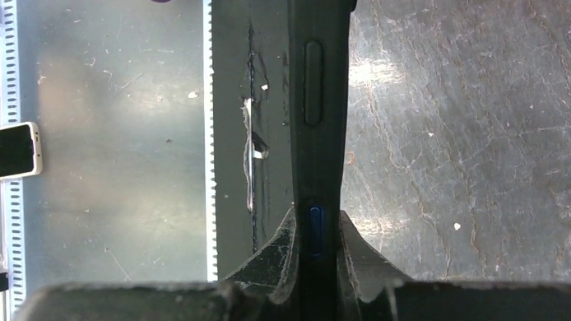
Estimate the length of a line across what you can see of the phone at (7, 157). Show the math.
Physical span ~ 7.9 cm
Opposite edges: (3, 127), (11, 178)
Span in the image = sqrt((11 - 3)**2 + (178 - 127)**2) = 52 px
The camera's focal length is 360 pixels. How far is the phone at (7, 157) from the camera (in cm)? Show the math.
Distance from the camera = focal length * physical span / span in the image = 360 * 7.9 / 52 = 54.7 cm
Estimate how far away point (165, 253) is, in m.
0.473
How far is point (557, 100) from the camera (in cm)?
33.3
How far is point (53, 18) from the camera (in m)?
0.523
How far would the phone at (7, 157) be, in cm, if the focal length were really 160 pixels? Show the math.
Distance from the camera = focal length * physical span / span in the image = 160 * 7.9 / 52 = 24.3 cm
